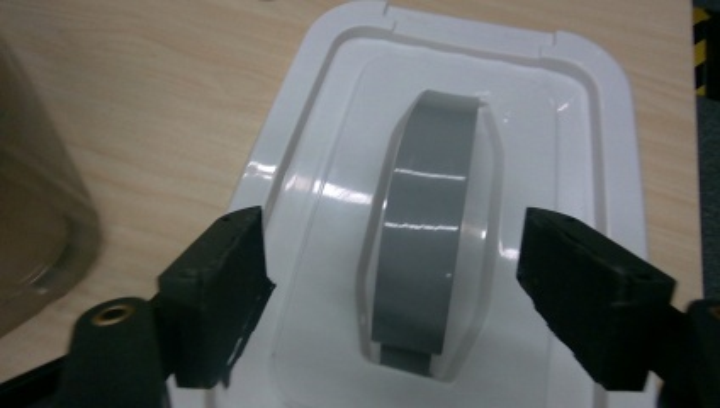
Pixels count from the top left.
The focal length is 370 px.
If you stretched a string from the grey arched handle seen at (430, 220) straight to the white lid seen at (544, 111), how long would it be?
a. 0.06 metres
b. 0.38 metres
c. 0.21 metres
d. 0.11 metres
d
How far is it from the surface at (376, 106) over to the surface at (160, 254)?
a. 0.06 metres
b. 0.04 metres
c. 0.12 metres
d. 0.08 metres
c
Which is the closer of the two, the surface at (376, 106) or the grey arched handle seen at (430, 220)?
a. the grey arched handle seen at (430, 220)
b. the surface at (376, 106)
a
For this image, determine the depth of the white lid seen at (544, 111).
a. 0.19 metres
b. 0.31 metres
a
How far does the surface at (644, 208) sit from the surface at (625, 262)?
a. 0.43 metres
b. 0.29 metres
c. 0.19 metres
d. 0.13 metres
d
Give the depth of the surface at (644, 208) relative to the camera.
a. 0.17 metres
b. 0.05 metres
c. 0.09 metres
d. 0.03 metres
a
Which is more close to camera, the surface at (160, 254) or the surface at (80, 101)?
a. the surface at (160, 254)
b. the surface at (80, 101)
a
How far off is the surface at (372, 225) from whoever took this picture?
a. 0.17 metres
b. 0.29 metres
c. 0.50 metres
a
